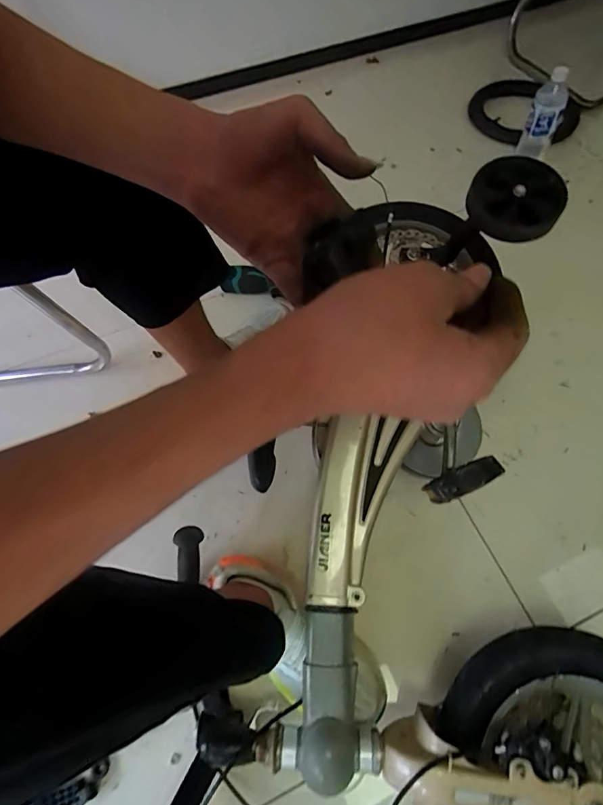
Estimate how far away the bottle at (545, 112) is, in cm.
101.2
